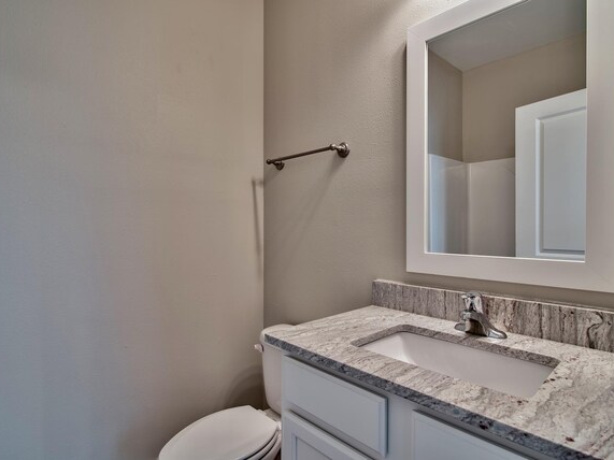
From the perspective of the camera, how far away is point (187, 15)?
4.78 ft

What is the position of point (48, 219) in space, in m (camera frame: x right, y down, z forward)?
(-0.90, -0.04, 1.17)

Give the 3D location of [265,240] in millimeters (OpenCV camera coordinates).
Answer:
(-220, 54, 1748)

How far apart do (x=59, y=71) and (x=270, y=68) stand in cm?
90

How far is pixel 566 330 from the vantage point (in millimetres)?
781

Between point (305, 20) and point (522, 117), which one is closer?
point (522, 117)

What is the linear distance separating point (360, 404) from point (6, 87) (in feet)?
4.70

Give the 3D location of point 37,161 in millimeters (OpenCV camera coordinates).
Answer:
(-922, -234, 1152)

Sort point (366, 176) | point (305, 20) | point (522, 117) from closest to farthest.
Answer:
1. point (522, 117)
2. point (366, 176)
3. point (305, 20)

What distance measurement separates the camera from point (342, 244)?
1.35 m

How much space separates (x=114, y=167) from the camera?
1300 mm

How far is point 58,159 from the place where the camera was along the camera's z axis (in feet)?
3.90

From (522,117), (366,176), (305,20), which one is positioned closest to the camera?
(522,117)

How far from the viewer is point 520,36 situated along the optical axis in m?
0.90

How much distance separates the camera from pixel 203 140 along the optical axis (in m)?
1.53

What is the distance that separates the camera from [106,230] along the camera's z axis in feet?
4.20

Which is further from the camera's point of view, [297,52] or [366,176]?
[297,52]

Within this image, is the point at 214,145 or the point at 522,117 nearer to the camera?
the point at 522,117

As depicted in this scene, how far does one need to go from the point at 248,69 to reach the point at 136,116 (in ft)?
2.07

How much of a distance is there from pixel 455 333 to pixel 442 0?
1022mm

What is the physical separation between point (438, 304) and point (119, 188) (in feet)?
4.09

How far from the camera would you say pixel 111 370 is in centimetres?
129

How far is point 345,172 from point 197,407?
1.24m
